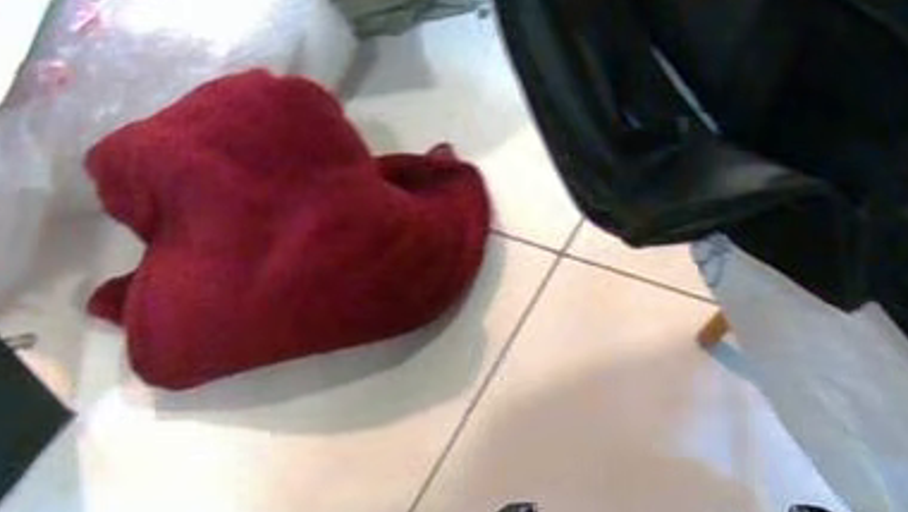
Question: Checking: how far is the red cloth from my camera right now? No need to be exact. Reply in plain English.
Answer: Its depth is about 0.83 m.

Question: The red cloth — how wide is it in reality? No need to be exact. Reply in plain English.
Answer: It's about 0.31 m across.

